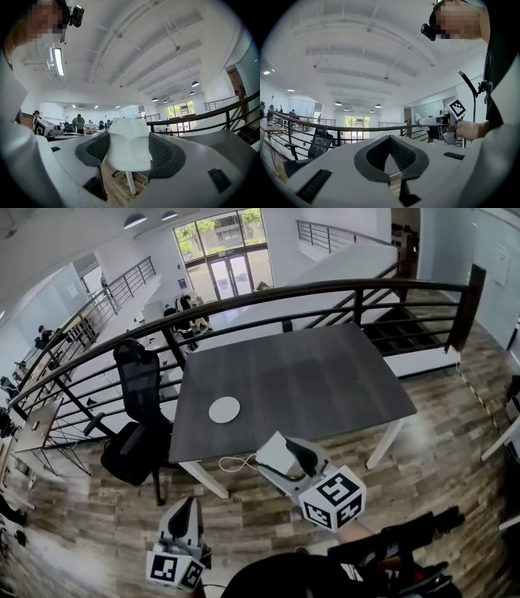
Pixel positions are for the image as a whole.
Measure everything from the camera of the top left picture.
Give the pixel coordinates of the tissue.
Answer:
[129, 143]

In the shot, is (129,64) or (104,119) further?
(104,119)

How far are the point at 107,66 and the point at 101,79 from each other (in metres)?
1.162

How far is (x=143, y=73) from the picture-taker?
149.75 inches

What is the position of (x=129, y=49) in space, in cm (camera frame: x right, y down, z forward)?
(0.4, -232.9, 210.8)

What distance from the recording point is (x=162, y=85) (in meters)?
5.408

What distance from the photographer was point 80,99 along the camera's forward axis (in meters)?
2.910

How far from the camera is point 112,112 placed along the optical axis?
7864 millimetres

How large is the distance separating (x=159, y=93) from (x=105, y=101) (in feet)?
19.372

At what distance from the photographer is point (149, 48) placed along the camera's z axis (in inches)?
75.59

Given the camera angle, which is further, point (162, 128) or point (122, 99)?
point (162, 128)

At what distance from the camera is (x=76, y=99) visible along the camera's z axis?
108.54 inches

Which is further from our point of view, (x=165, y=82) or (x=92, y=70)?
(x=165, y=82)

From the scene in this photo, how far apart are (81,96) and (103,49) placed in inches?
105.99

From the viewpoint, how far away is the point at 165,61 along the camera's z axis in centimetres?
273.8

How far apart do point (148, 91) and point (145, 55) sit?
445.1 cm

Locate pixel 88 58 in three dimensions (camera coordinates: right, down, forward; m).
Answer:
(-1.773, -1.967, 1.979)

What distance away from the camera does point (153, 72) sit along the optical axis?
12.341 feet
